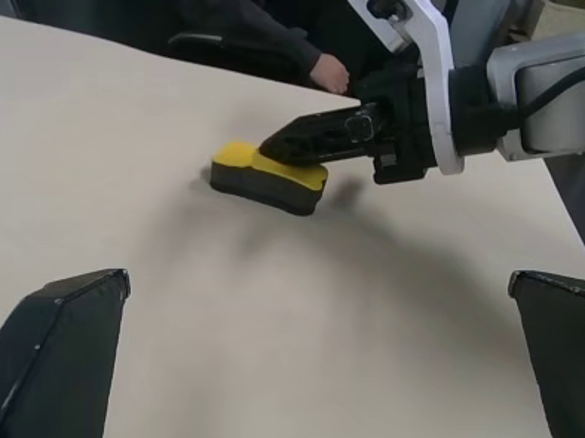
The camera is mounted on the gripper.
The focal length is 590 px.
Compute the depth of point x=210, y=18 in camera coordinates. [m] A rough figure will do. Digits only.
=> 1.02
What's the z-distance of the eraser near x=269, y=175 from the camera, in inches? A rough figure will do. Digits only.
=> 15
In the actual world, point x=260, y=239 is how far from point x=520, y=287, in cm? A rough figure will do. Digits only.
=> 27
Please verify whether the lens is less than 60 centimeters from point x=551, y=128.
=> Yep
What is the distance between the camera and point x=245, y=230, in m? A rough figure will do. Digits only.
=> 0.37
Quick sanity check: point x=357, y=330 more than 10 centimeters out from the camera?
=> Yep
